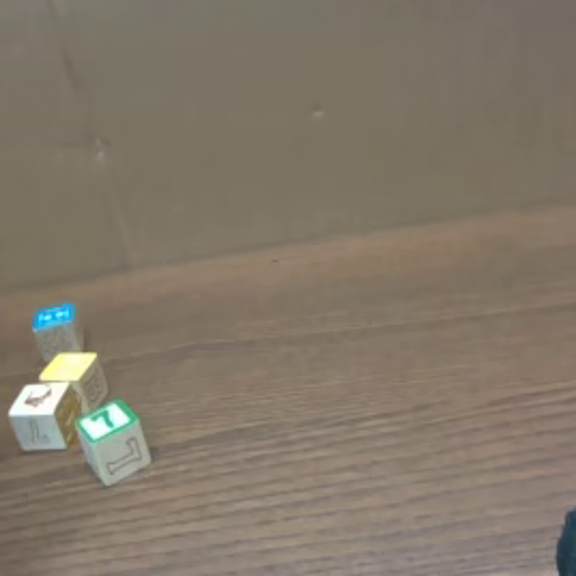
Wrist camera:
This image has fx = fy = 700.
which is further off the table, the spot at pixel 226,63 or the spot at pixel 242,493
the spot at pixel 226,63
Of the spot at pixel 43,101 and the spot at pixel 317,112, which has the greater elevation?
the spot at pixel 43,101
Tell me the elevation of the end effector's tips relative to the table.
approx. 18.2 centimetres
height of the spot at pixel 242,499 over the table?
approx. 0.0 centimetres
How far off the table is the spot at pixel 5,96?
approx. 17.5 centimetres
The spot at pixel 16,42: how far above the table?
approx. 21.5 centimetres
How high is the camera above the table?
approx. 25.3 centimetres
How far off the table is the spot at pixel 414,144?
approx. 7.1 centimetres
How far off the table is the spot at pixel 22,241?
approx. 4.4 centimetres
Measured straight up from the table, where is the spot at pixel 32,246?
approx. 3.7 centimetres
